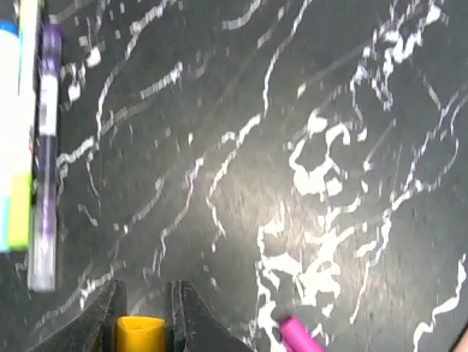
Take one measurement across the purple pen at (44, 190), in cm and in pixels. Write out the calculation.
Physical span ≈ 14.3 cm
Opposite edges: (40, 291), (52, 25)
Span in pixels = √((52 - 40)² + (291 - 25)²) = 266 px
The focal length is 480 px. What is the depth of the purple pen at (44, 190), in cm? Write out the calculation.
Distance = focal length × physical span / span in pixels = 480 × 14.3 / 266 = 25.8 cm
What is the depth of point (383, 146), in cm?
24.3
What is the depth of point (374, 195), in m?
0.243
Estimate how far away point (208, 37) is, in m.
0.252
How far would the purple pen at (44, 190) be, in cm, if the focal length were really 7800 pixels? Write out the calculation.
Distance = focal length × physical span / span in pixels = 7800 × 14.3 / 266 = 419.3 cm
